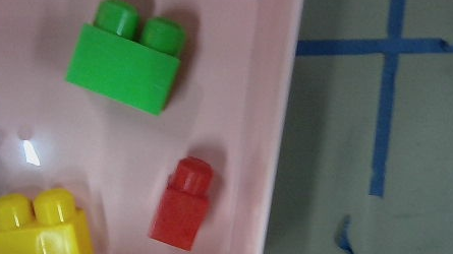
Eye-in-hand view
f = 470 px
Cutting the print down the middle and keeping only the right piece, would you still have most of the green two-stud block near (116,66)?
[a] no
[b] yes
-> a
Were the photo printed and hung upside down on a wall, which of the red block near (182,210) or the green two-stud block near (116,66) would be seen nearer the ceiling?
[a] the red block
[b] the green two-stud block
-> a
